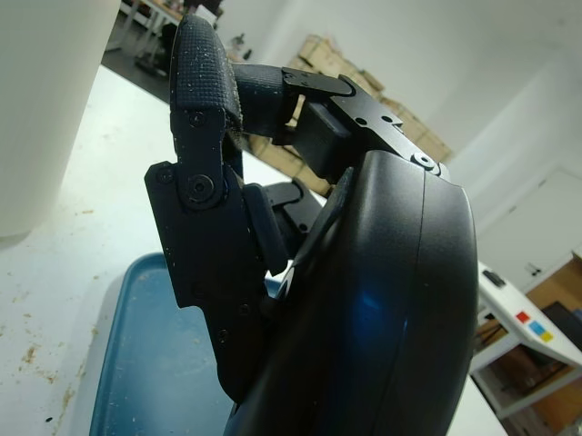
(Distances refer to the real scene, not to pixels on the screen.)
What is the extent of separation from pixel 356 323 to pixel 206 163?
53mm

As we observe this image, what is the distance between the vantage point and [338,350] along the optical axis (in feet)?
0.19

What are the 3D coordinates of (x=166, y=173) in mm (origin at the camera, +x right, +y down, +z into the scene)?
(-31, -11, 73)

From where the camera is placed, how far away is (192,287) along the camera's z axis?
7.5 cm

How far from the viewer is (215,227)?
74mm

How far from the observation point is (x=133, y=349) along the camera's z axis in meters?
0.17

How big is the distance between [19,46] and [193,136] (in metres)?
0.10

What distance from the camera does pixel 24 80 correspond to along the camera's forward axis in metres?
0.11

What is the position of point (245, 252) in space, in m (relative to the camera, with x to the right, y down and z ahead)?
(-0.010, 0.010, 0.074)

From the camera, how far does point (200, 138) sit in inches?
2.86

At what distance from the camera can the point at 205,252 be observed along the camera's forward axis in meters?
0.07

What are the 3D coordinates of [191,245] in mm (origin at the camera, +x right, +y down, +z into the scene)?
(-25, 8, 74)

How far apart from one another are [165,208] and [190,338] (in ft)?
0.52

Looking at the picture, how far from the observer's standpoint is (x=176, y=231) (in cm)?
7.4

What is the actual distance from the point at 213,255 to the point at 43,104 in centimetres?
11.9

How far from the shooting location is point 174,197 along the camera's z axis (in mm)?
73

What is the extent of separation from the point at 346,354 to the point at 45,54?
6.16 inches
